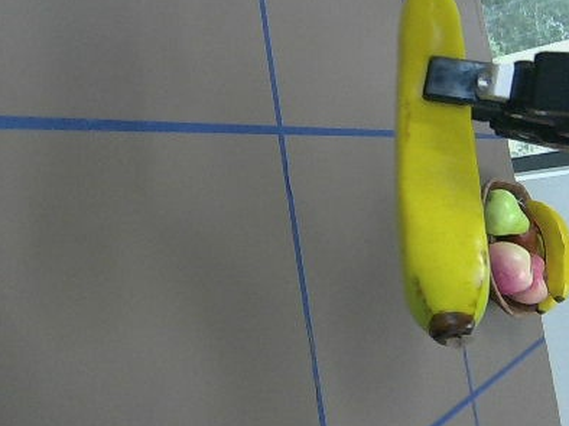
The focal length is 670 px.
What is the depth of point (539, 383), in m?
1.246
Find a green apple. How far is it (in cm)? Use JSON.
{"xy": [506, 220], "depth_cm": 99.0}
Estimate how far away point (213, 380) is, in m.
0.586
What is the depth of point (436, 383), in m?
0.924
